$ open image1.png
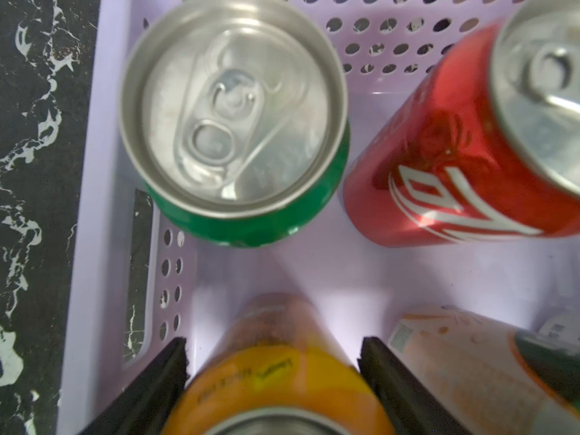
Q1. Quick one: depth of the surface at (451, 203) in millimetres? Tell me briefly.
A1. 77 millimetres.

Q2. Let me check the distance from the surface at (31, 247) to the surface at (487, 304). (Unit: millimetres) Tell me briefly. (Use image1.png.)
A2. They're about 310 millimetres apart.

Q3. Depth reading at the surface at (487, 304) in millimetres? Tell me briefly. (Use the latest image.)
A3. I'd say 169 millimetres.

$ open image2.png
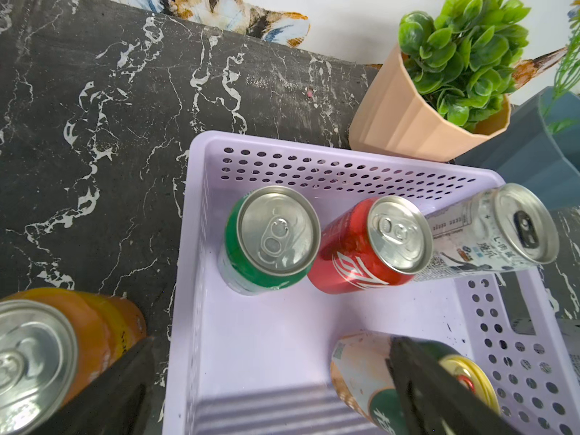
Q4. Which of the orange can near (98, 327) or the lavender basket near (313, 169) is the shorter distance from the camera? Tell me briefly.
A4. The orange can is closer to the camera.

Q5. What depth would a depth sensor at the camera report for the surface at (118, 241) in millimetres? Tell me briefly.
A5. Somewhere near 221 millimetres.

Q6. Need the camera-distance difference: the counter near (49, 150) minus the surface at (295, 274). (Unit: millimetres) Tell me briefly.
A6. By about 79 millimetres.

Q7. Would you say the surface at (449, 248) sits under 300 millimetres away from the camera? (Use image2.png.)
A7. Yes.

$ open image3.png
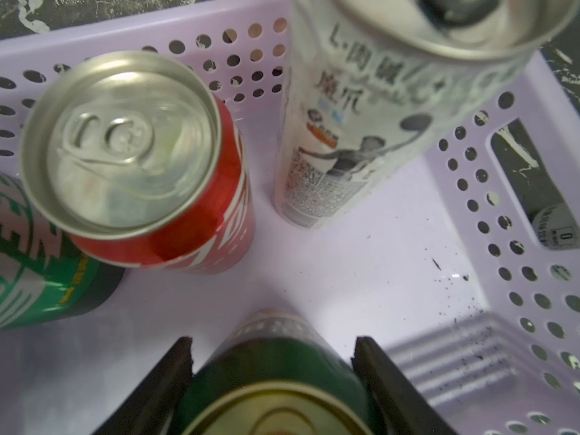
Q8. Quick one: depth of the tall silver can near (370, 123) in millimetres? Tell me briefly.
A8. About 58 millimetres from the camera.

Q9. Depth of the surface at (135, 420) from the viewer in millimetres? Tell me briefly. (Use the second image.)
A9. I'd estimate 77 millimetres.

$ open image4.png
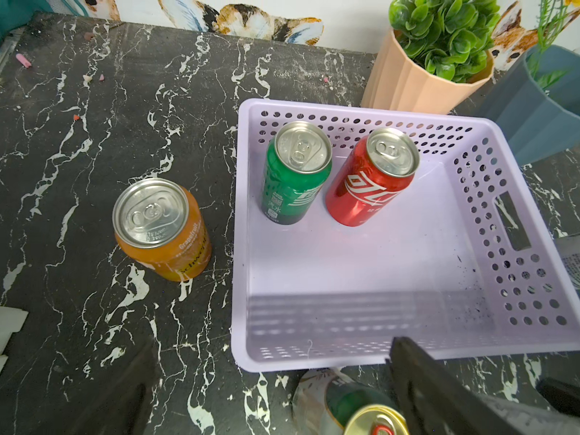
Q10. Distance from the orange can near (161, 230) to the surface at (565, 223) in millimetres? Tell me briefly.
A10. About 568 millimetres, straight-line.

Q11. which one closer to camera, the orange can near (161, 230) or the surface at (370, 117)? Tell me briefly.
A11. The orange can near (161, 230) is nearer the lens.

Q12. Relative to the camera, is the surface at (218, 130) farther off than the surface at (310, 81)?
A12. No.

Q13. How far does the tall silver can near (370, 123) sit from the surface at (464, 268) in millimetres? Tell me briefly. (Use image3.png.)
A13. About 178 millimetres.

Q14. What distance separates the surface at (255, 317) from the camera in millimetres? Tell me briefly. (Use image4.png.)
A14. It's about 269 millimetres away.

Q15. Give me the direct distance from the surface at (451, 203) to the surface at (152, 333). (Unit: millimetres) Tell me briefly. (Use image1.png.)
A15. About 132 millimetres, straight-line.

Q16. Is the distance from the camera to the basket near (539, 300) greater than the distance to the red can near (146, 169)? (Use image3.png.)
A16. Yes.

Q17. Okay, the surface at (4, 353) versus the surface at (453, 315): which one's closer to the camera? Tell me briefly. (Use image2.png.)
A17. That's the surface at (4, 353).

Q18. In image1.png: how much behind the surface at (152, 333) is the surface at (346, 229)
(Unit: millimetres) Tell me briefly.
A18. That's about 56 millimetres.

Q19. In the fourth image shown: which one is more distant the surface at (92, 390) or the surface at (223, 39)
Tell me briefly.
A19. The surface at (223, 39), it's more distant.

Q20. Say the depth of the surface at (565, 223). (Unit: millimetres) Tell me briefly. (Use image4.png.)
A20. Somewhere near 403 millimetres.

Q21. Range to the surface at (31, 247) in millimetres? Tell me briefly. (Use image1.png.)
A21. Somewhere near 158 millimetres.

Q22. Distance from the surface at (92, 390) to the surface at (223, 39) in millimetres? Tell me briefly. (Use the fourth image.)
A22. Roughly 498 millimetres in a straight line.

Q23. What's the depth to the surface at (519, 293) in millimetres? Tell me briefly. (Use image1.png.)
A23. That's 171 millimetres.

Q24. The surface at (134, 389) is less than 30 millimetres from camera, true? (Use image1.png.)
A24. No.

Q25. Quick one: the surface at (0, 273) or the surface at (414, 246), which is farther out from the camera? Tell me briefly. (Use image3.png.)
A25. The surface at (414, 246), it's more distant.

